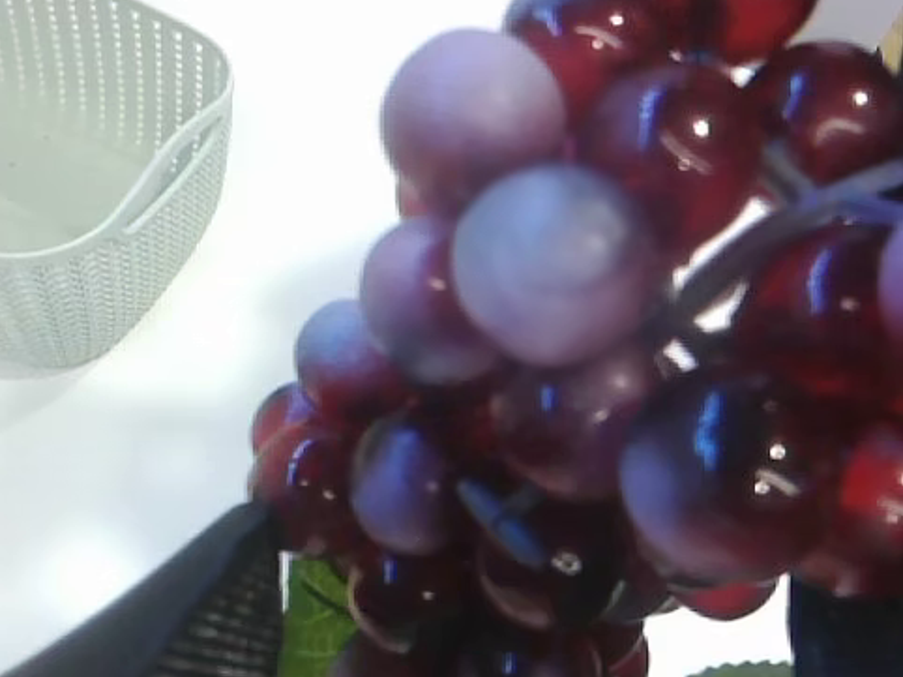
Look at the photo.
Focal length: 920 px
The gripper is lined up with the white basket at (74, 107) once it moves 224 millimeters left and 6 millimeters up.
To be level with the white basket, the gripper must still advance 364 millimeters.
